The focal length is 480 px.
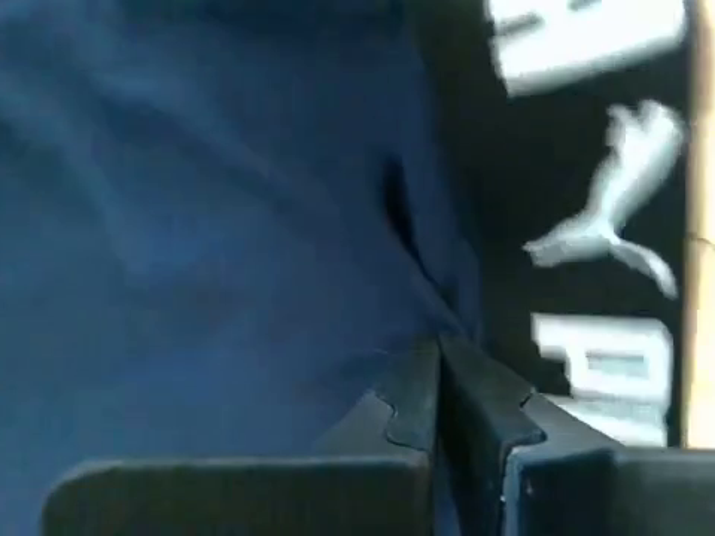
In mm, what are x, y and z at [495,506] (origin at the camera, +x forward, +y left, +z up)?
(64, -19, -32)

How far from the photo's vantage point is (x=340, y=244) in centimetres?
13.2

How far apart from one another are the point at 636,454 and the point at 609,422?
0.245ft

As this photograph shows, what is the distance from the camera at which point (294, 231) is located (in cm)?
13.6

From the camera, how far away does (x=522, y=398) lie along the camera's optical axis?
0.07m

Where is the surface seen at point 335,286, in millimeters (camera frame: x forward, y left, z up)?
(134, 6, -5)

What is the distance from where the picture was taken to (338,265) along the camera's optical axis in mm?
133

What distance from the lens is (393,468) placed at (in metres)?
0.04

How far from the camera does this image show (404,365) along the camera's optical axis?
84 millimetres

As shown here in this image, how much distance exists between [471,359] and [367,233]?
54mm

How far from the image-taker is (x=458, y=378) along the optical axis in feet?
0.26

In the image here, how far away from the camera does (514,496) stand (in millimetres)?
56

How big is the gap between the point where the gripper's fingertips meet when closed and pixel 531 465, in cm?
5.5

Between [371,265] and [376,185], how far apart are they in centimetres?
2.1

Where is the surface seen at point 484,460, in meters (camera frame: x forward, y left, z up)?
(0.067, -0.018, -0.027)

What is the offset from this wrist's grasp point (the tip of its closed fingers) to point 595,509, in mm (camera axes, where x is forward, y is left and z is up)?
(-70, -1, -1)

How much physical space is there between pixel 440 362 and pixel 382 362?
0.147 feet

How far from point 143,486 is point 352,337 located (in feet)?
0.33

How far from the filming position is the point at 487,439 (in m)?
0.07
